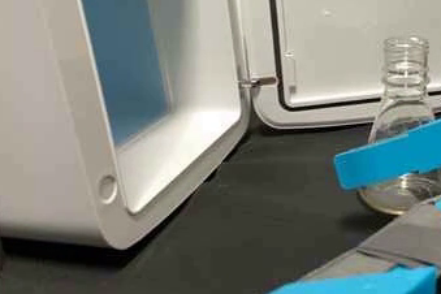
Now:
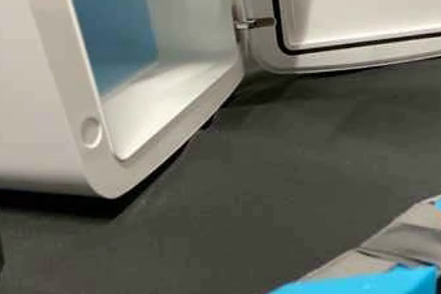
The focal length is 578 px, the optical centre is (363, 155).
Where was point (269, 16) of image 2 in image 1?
[272, 75]
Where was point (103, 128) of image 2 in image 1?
[118, 183]
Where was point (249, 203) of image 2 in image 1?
[248, 254]
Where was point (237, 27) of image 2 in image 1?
[241, 86]
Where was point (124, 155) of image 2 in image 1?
[135, 208]
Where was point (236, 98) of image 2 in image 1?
[237, 153]
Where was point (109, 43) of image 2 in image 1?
[122, 99]
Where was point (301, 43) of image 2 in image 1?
[300, 100]
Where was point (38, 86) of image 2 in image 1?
[63, 147]
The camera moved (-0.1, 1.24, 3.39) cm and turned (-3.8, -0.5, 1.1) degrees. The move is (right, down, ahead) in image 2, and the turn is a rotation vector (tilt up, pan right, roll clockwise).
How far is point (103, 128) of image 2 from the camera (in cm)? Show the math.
Same point in image 1: (118, 183)
Lens distortion: small
Without the rotation = (118, 183) rotated by (3.8, 0.5, -1.1) degrees = (124, 149)
Disparity in x = 124 − 103 = 21 px
Pixels from centre = 124 − 363 = -239 px
Depth = (focal length × move right − pixels from centre × move ahead) / disparity = (578 × (-0.1) − (-239) × 3.39) / 21 = (-57.8 − (-810.21)) / 21 = 752.41 / 21 = 35.8 cm
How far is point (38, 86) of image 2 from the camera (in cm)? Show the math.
Same point in image 1: (63, 147)
Lens distortion: too large to triangulate
Depth by eye ≈ 32.0 cm
